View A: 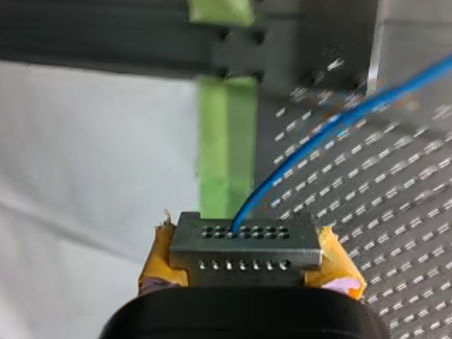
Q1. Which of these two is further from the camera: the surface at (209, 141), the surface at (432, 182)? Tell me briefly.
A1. It's the surface at (209, 141).

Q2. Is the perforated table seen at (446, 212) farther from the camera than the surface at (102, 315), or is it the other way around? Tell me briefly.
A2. The surface at (102, 315), by depth.

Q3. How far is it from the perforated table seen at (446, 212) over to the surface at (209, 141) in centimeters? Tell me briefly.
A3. 19.3 centimeters or so.

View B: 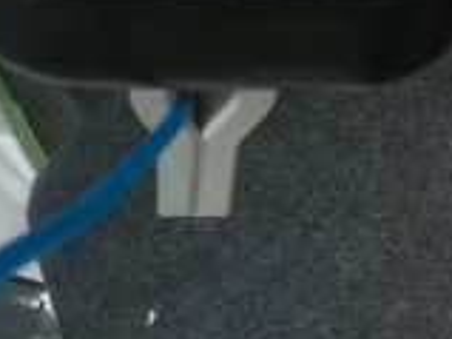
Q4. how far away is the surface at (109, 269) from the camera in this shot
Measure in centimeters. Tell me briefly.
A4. Estimated at 57.9 centimeters.

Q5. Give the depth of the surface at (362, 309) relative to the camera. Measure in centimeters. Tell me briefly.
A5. Approximately 51.6 centimeters.

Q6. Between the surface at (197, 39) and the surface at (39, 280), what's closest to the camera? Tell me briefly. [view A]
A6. The closer one is the surface at (197, 39).

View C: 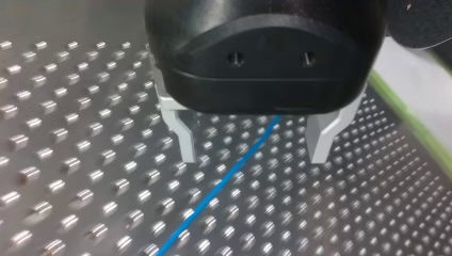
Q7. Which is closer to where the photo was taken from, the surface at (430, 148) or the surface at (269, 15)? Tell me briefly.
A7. It's the surface at (269, 15).

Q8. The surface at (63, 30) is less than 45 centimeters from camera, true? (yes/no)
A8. yes

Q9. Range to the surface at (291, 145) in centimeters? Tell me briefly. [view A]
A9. Depth: 33.7 centimeters.

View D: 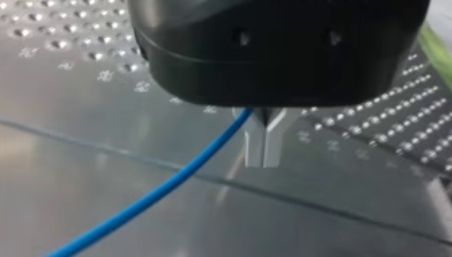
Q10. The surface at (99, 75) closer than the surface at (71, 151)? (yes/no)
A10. no

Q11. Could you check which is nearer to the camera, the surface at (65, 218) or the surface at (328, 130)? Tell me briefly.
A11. Should be the surface at (65, 218).

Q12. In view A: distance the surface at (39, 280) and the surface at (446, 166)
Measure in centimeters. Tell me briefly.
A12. Approximately 49.0 centimeters.

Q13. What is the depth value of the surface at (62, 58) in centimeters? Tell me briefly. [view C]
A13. Close to 21.2 centimeters.

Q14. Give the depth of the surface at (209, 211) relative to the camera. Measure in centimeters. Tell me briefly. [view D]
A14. 17.9 centimeters.

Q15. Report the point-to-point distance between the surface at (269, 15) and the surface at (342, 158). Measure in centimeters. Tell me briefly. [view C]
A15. The distance is about 26.5 centimeters.

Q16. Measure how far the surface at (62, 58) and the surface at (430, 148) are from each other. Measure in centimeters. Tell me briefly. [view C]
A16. ~43.4 centimeters

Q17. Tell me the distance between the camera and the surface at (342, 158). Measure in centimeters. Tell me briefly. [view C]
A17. That's 31.0 centimeters.

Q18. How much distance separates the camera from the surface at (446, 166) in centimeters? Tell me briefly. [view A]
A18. Looks like 29.5 centimeters.

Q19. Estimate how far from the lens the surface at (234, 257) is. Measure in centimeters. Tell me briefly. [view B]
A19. Close to 55.3 centimeters.

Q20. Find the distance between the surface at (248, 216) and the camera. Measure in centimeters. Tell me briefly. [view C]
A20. The depth is 21.4 centimeters.

